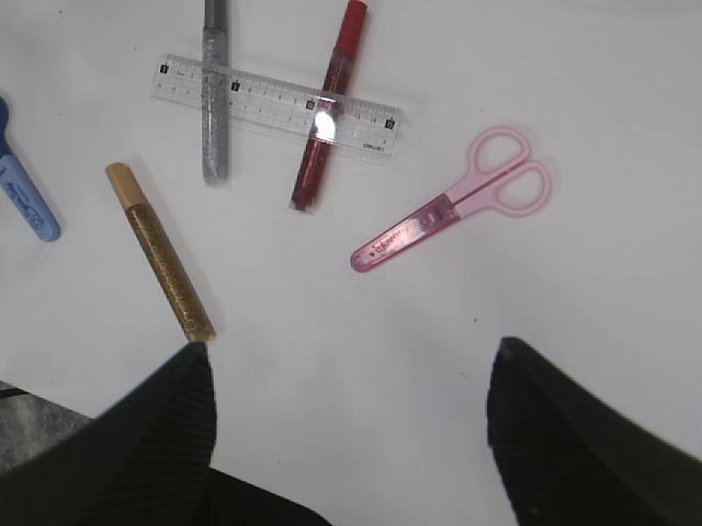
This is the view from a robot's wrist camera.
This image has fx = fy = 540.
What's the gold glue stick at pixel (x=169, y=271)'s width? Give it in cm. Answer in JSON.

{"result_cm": 1.6}

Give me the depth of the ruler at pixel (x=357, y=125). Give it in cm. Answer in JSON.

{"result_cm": 31.6}

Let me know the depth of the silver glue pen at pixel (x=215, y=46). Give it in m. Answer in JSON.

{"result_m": 0.341}

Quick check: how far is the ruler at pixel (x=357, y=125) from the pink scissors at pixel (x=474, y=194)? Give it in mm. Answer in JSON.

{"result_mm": 79}

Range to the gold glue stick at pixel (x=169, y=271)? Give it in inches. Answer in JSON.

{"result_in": 13.3}

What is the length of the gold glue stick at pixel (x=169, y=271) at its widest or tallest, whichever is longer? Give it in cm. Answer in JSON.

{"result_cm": 13.0}

